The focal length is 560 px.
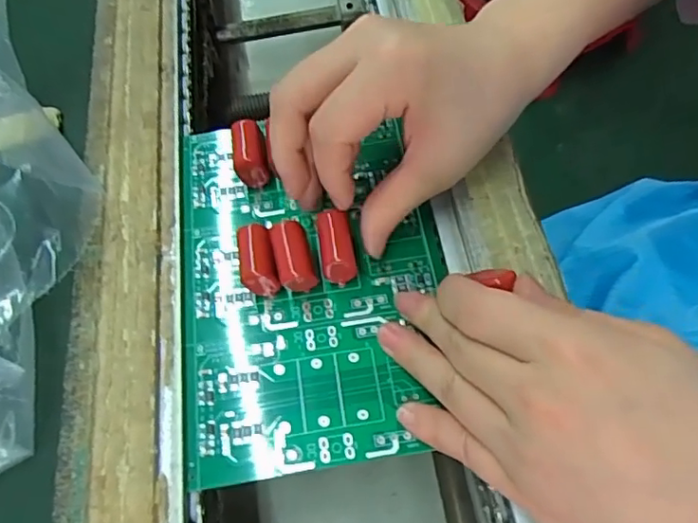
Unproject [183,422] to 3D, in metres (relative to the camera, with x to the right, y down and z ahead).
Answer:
(-0.070, 0.068, 0.240)

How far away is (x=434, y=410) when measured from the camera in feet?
0.748

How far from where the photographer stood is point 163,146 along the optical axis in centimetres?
30.6

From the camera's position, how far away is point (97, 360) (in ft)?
0.806

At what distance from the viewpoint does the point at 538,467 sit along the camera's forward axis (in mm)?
185

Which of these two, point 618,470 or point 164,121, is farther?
point 164,121

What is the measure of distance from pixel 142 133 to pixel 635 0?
0.278 meters

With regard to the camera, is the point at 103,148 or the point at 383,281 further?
the point at 103,148

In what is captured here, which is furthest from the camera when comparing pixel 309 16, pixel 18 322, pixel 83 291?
pixel 309 16

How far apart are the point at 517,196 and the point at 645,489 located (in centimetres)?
14.3

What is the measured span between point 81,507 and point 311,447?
9.1cm

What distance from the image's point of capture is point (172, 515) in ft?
0.725

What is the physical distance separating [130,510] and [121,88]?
0.742ft

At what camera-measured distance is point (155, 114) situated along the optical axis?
0.310 meters

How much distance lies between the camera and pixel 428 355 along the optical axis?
234mm

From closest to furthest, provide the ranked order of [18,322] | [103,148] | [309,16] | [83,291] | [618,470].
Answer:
[618,470]
[18,322]
[83,291]
[103,148]
[309,16]

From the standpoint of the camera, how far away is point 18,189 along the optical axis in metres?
0.236

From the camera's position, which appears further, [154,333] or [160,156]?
[160,156]

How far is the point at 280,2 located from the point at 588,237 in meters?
0.340

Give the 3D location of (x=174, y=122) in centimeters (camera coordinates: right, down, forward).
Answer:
(-9.8, -7.8, 31.7)

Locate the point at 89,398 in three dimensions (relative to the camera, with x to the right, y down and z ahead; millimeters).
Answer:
(-109, 58, 238)

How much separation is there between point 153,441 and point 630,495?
0.175m

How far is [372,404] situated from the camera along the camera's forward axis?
0.242 metres
